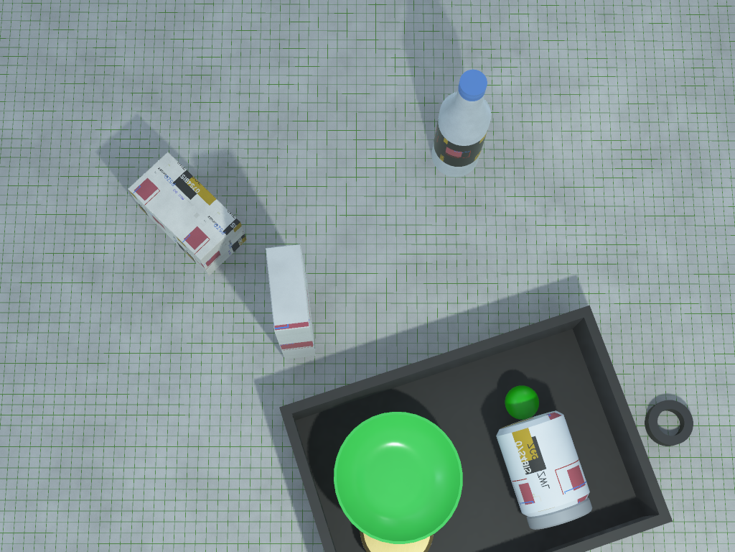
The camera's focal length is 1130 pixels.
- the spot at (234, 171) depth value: 144 centimeters.
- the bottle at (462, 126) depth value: 129 centimeters.
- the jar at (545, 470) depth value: 125 centimeters.
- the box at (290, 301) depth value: 121 centimeters.
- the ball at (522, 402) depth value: 131 centimeters.
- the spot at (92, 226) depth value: 142 centimeters.
